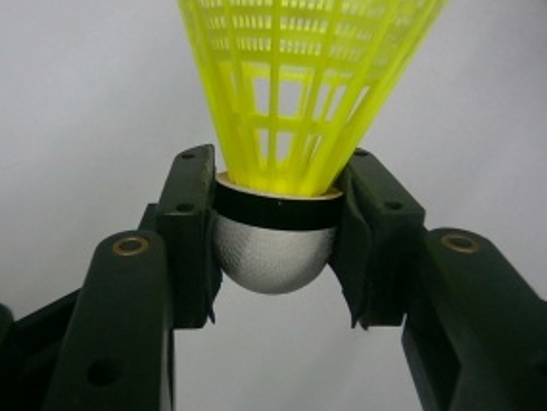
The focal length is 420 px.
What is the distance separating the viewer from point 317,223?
0.090 meters

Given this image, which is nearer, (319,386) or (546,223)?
(319,386)

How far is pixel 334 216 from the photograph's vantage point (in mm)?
92

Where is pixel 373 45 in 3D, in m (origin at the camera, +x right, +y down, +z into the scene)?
(0.017, -0.028, 0.073)

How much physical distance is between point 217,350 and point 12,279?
11.5 cm

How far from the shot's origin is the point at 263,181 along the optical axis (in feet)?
0.289

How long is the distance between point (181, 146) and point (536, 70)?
0.218 meters

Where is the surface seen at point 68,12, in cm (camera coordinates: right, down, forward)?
(-12.1, -11.4, 23.4)

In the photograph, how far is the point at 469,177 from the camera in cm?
24.7

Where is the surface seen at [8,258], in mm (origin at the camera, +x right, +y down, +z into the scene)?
(-142, 28, 212)

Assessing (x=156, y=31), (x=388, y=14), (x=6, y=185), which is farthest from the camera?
(x=156, y=31)

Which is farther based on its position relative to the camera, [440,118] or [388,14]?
[440,118]

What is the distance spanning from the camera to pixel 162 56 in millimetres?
236

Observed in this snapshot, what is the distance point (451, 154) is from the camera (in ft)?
0.813

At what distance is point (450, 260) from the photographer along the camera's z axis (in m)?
0.072

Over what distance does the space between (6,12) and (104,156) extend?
4.19 inches

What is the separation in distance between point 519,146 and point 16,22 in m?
0.303

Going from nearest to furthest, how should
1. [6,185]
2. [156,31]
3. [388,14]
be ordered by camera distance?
1. [388,14]
2. [6,185]
3. [156,31]

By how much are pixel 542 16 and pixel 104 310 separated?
310 millimetres

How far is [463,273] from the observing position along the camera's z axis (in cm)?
6.9

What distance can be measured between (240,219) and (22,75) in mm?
207

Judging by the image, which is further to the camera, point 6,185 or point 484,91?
point 484,91

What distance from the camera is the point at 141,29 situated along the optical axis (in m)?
0.237
